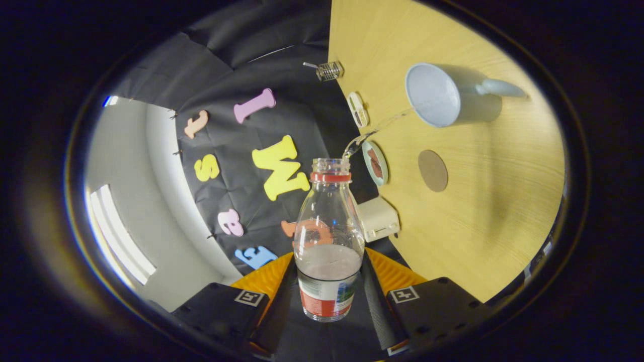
what depth is the point at (x=232, y=88) at
[mm] Digits only.
821
The point at (x=333, y=83) vs the point at (x=365, y=80): how much deeper into the scene is the first? [mm] Digits only.
346
Need depth of the point at (x=212, y=164) from the camera. [mm] Digits only.
1001
